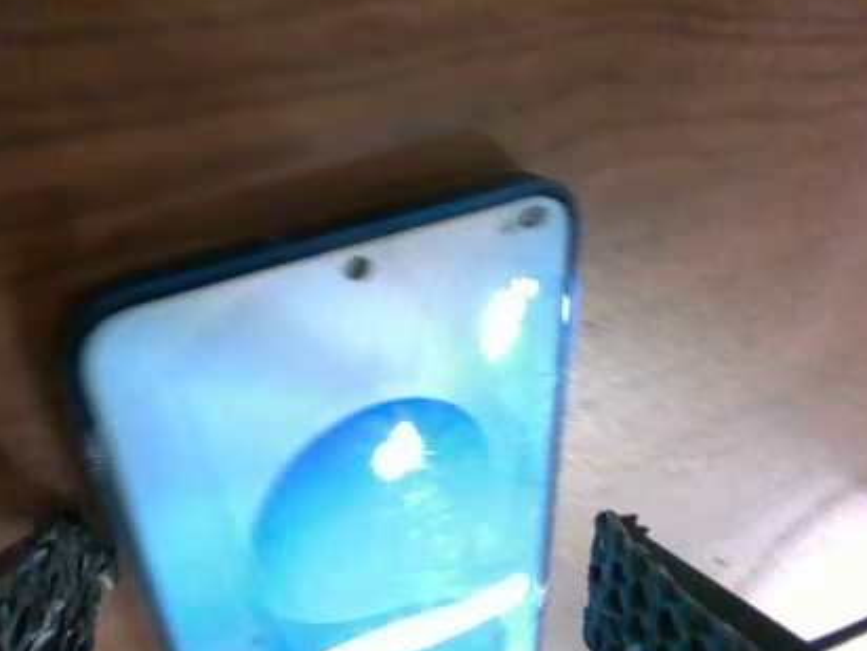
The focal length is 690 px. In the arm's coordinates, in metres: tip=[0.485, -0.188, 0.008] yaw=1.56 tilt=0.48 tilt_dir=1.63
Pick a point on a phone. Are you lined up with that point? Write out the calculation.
Phone: at (318, 382)
Spot straight below the gripper: (313, 505)
Offset right in the image ≈ 0.001 m
Offset up in the image ≈ 0.021 m
Image right, in the arm's axes = (cos(yaw), sin(yaw)) = (cos(1.56), sin(1.56)) = (0.011, 1.000)
Image up, in the arm's axes = (-sin(yaw), cos(yaw)) = (-1.000, 0.011)
Move = offset right × image right + offset up × image up = 0.001 × (0.011, 1.000) + 0.021 × (-1.000, 0.011) = (-0.021, 0.001) m
Target = tip + move = (0.485, -0.188) + (-0.021, 0.001) = (0.464, -0.187) m
Length of the move = √((-0.021)² + 0.001²) = 0.021 m
Lined up (within 0.02 m)? 0.021 ≥ 0.02, so no
